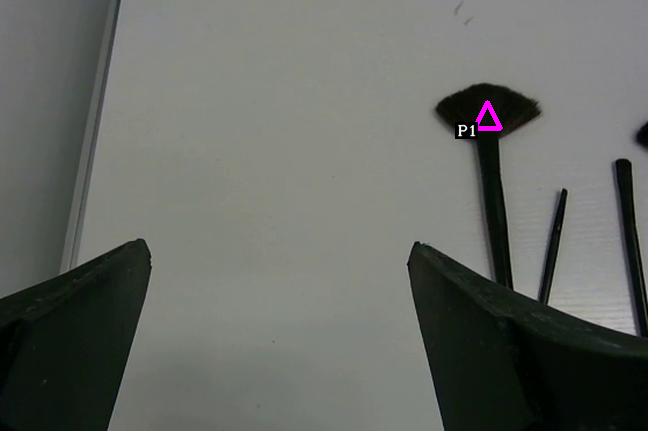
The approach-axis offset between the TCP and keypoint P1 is 203 mm.
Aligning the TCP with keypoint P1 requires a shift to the right.
